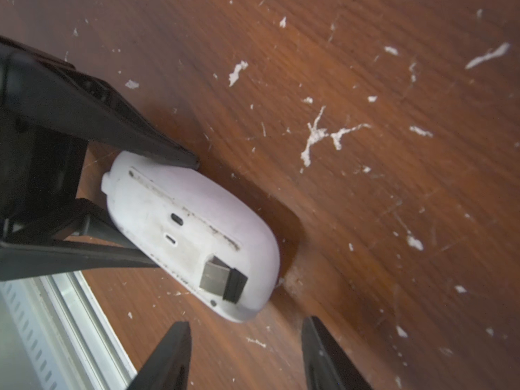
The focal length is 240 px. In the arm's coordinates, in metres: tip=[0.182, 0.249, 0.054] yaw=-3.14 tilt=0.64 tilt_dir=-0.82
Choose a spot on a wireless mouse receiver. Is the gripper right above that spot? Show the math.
Wireless mouse receiver: at (221, 278)
Spot straight below the gripper: (255, 313)
Gap right in the picture ≈ -0.012 m
Gap up in the picture ≈ 0.017 m
Picture right, in the arm's axes = (cos(yaw), sin(yaw)) = (cos(-3.14), sin(-3.14)) = (-1.000, -0.002)
Picture up, in the arm's axes = (-sin(yaw), cos(yaw)) = (0.002, -1.000)
Move = gap right · picture right + gap up · picture up = -0.012 · (-1.000, -0.002) + 0.017 · (0.002, -1.000) = (0.012, -0.017) m
Target = tip + move = (0.182, 0.249) + (0.012, -0.017) = (0.194, 0.232) m
Distance to move = √(0.012² + (-0.017)²) = 0.021 m
Lined up (within 0.02 m)? 0.021 ≥ 0.02, so no
